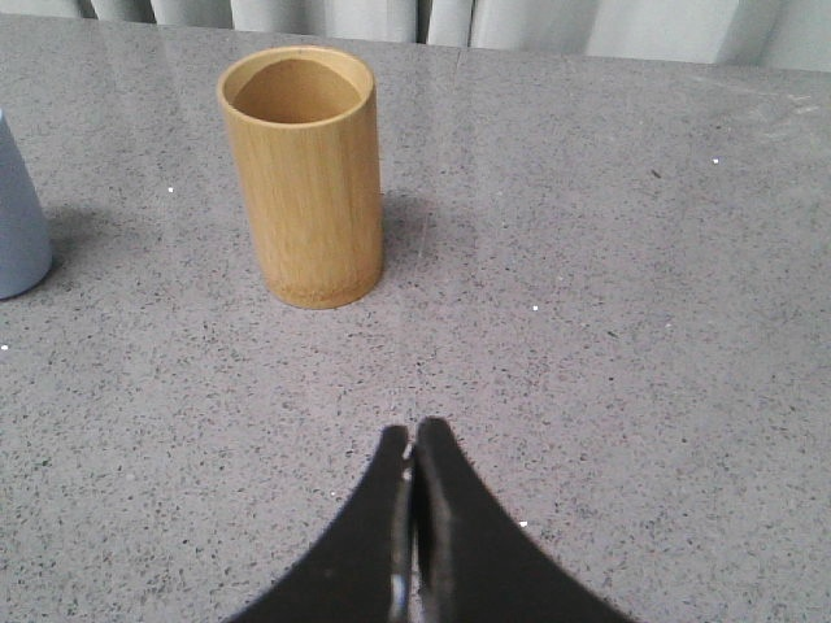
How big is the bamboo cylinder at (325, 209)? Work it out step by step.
Physical size: about 14.8 cm
Edge pixels: (286, 46), (348, 301)
Apparent size = sqrt((348 - 286)^2 + (301 - 46)^2) = 262 px
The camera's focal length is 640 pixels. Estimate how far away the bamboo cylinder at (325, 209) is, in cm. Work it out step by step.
Depth = focal length * physical size / apparent size = 640 * 14.8 / 262 = 36.2 cm
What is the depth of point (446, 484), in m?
0.089
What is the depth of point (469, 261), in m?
0.424
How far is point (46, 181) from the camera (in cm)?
47.8
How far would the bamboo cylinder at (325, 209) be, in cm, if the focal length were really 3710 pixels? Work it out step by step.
Depth = focal length * physical size / apparent size = 3710 * 14.8 / 262 = 209.6 cm
